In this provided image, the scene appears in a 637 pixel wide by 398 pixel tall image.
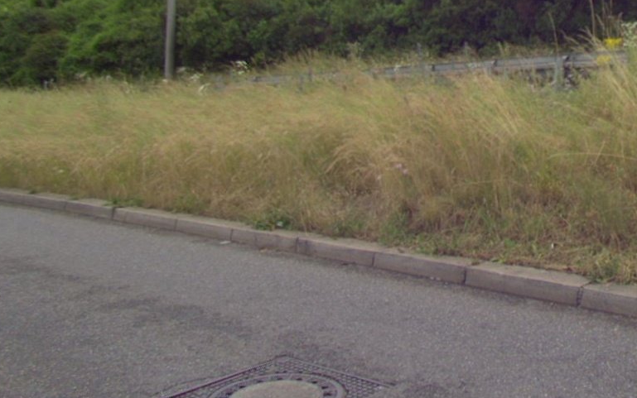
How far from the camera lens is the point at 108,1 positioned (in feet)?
165

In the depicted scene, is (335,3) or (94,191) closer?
(94,191)

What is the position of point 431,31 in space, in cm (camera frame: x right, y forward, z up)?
(406, 2964, 589)

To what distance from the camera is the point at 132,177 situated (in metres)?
11.0

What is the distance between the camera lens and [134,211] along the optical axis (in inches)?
394

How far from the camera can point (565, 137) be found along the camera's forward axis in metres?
7.61

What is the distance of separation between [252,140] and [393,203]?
10.4 feet

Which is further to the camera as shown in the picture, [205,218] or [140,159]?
[140,159]

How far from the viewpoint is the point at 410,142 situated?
27.2 feet

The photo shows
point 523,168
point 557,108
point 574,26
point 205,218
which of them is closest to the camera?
point 523,168

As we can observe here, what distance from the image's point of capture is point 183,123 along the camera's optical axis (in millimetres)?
11241

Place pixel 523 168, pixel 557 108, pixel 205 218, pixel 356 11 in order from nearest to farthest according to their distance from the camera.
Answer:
pixel 523 168 < pixel 557 108 < pixel 205 218 < pixel 356 11

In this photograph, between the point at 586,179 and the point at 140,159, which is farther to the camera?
the point at 140,159

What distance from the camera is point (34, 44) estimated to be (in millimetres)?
46476

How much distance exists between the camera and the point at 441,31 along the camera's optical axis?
2954cm

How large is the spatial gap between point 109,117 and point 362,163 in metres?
6.33

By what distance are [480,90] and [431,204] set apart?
8.82 ft

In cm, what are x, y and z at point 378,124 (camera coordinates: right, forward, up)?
(63, 868, 74)

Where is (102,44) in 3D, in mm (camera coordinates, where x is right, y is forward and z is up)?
(-10483, 42986, 7510)

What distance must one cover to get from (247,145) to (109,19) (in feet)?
125

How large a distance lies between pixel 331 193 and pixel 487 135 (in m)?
1.82

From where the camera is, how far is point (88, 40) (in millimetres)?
45976

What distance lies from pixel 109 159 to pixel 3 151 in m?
3.04
